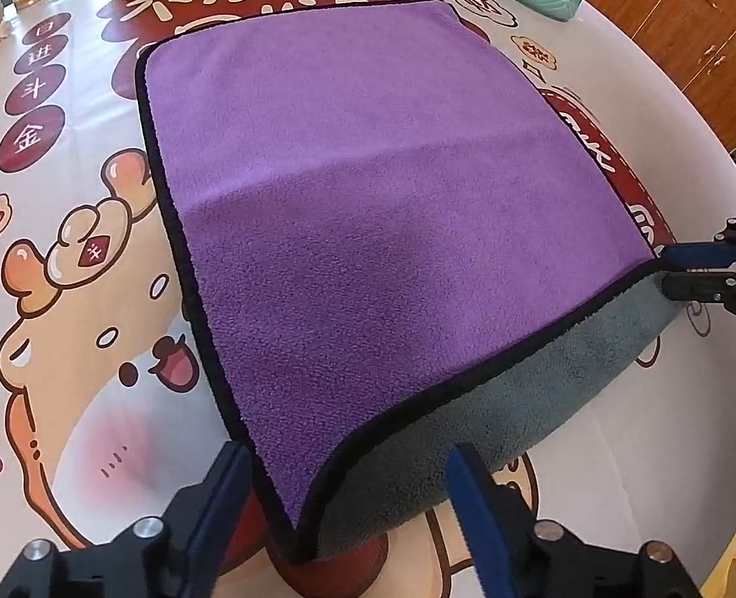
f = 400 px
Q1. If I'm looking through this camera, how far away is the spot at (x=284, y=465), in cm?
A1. 13.8 centimeters

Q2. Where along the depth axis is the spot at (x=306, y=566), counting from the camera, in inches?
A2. 5.0 inches

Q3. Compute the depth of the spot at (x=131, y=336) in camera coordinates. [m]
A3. 0.148 meters

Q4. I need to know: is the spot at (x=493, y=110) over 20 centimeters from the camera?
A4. Yes

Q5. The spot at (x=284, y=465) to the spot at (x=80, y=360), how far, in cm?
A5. 10.0 centimeters

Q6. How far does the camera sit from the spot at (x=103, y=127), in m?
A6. 0.189 meters

